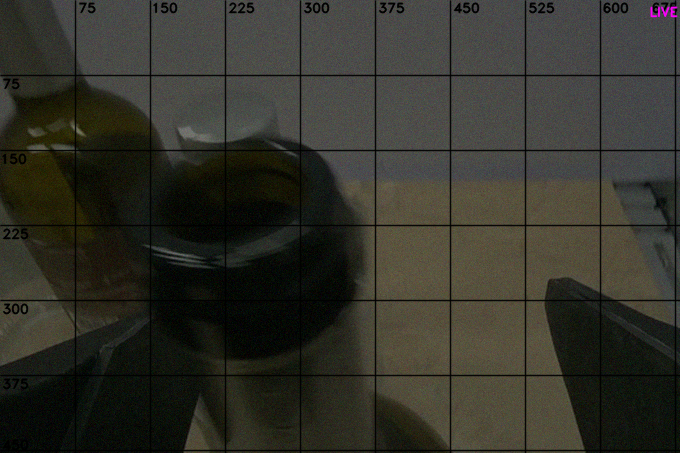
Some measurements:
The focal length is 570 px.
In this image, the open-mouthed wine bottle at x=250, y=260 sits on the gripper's left.
